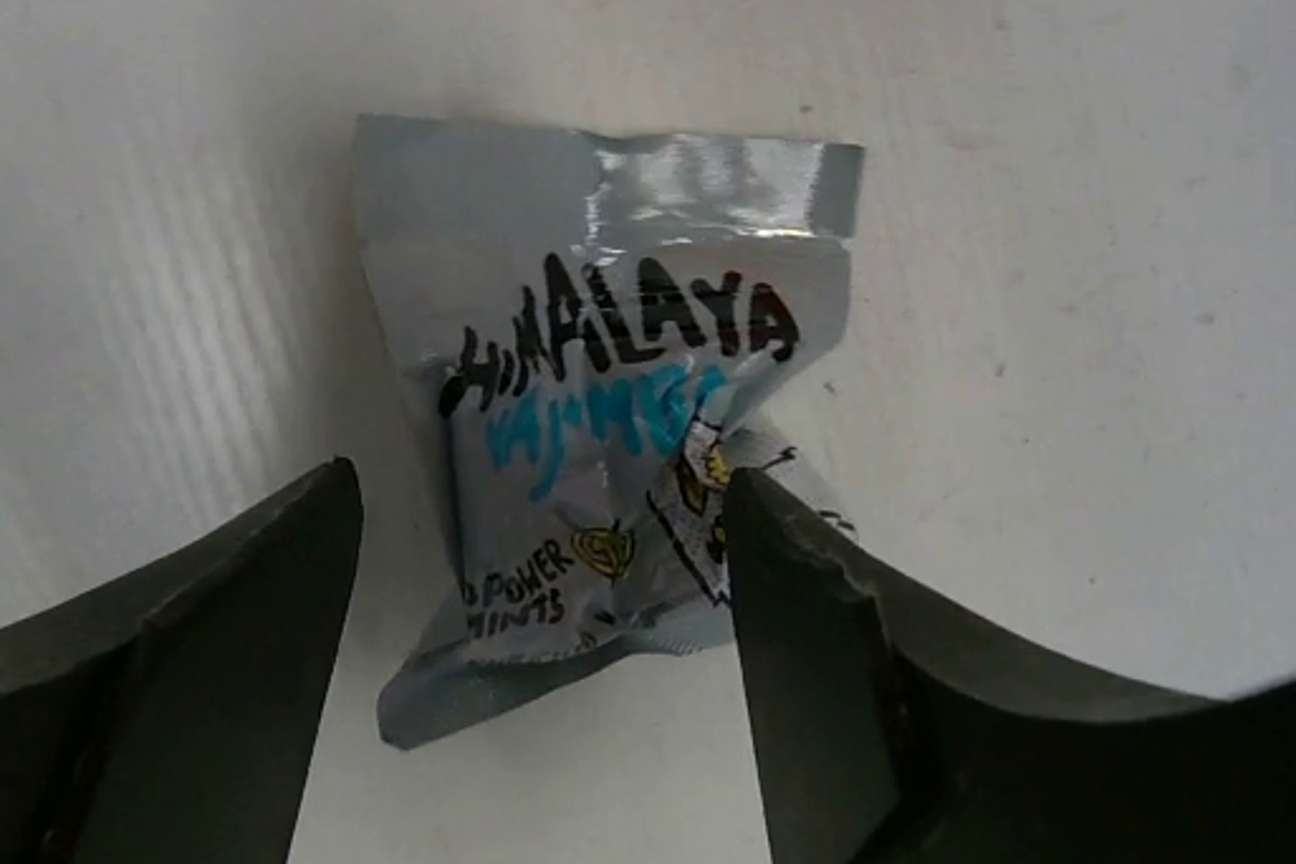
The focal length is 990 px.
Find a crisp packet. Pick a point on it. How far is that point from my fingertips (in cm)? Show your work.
Where the fingertips would meet: pixel (539, 492), depth ≈ 14.9 cm
Crisp packet: pixel (594, 301), depth ≈ 14.8 cm
Ahead = object depth - fingertip depth = 14.8 - 14.9 = -0.1 cm
Right of the fingertips ≈ 0.8 cm
Down from the fingertips ≈ -2.8 cm
Straight-line distance = √(ahead² + right² + down²) = √((-0.1)² + 0.8² + (-2.8)²) = 2.9 cm
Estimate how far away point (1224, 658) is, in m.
0.187
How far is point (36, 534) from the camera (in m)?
0.161
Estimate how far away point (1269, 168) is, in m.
0.166
